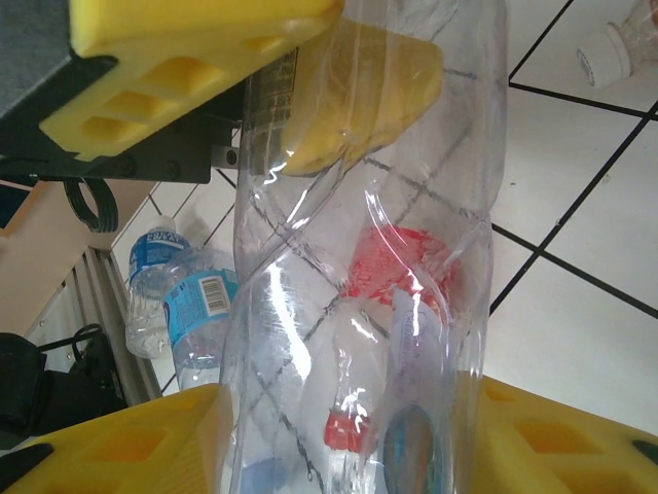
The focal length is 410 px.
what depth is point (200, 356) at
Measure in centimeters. 30
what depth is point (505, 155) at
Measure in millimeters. 277
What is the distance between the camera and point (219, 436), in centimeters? 8
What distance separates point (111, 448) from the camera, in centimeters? 7
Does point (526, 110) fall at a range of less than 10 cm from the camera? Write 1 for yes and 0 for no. 0
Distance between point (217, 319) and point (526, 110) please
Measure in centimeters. 27
